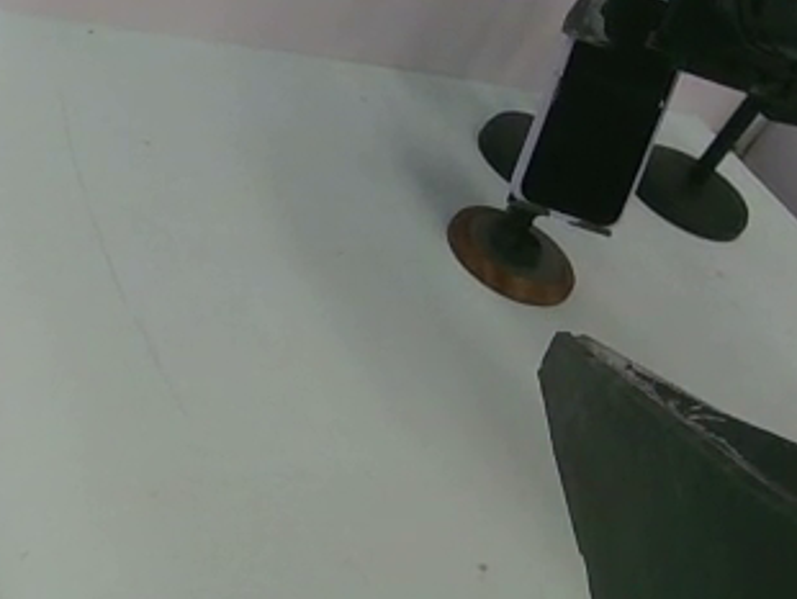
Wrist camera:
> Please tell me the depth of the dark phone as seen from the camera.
That's 0.591 m.
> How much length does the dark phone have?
Approximately 0.111 m.
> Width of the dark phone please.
0.067 m
